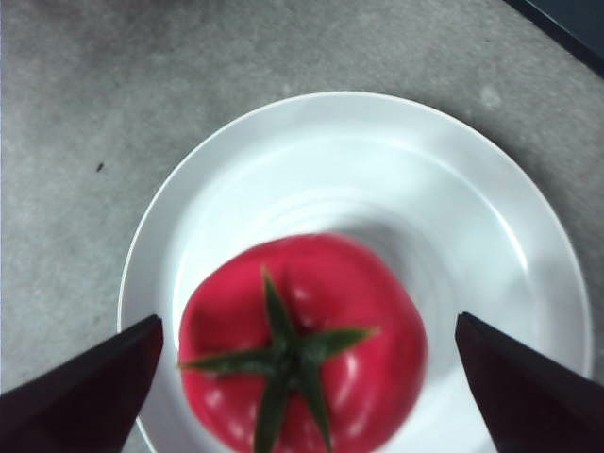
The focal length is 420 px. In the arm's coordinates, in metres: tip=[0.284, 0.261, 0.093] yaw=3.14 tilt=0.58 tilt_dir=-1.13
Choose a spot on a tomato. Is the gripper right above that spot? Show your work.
Tomato: at (302, 343)
Going straight down, the gripper lands at: (316, 326)
Offset right in the image ≈ -0.004 m
Offset up in the image ≈ -0.005 m
Image right, in the arm's axes = (cos(yaw), sin(yaw)) = (cos(3.14), sin(3.14)) = (-1.000, 0.002)
Image up, in the arm's axes = (-sin(yaw), cos(yaw)) = (-0.002, -1.000)
Move = offset right × image right + offset up × image up = -0.004 × (-1.000, 0.002) + (-0.005) × (-0.002, -1.000) = (0.004, 0.005) m
New position = tip + move = (0.284, 0.261) + (0.004, 0.005) = (0.288, 0.266) m
Length of the move = √(0.004² + 0.005²) = 0.006 m
Lined up (within 0.02 m)? 0.006 < 0.02, so yes
